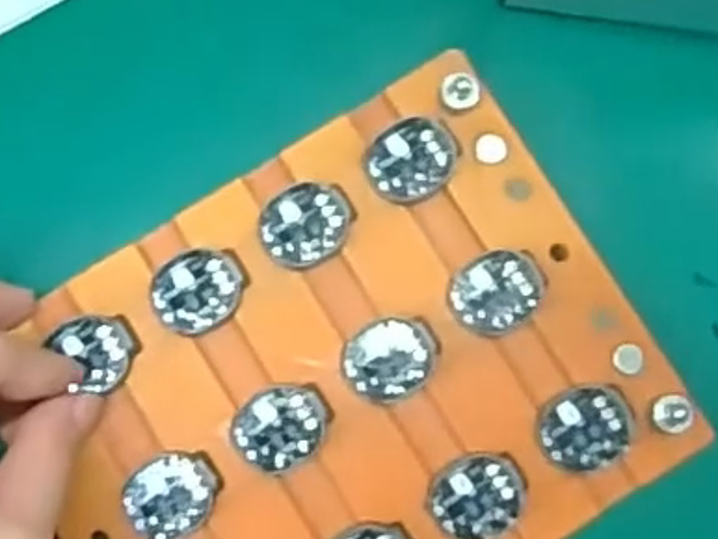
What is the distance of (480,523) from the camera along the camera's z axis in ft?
1.046

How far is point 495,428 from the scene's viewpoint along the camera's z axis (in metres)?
0.326

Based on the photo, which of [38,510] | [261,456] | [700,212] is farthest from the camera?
[700,212]

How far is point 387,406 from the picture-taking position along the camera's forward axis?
32.4cm

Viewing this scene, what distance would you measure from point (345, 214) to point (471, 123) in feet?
0.165

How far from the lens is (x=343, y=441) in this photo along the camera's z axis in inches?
12.65

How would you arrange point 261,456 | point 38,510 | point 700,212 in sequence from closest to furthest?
point 38,510 → point 261,456 → point 700,212

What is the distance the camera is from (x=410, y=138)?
333 millimetres

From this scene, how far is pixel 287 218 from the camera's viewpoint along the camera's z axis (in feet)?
1.075

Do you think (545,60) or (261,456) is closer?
(261,456)

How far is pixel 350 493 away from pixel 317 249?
0.250 ft

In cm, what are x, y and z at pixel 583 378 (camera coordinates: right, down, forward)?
(7.0, 3.4, 32.8)

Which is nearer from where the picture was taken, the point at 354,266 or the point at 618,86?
the point at 354,266

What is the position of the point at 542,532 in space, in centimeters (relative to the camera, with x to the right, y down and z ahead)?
(5.6, 8.1, 32.2)

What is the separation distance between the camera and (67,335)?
1.045ft

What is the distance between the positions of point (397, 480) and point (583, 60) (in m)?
0.159

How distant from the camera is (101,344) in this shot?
319 millimetres

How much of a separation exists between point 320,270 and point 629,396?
0.103 m

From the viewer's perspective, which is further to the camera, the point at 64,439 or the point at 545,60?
the point at 545,60

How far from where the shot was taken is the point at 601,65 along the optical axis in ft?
1.195

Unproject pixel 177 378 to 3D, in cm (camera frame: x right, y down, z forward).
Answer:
(-5.6, 3.4, 32.1)

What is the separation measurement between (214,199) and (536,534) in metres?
0.145

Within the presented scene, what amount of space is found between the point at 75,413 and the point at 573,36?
21.1cm
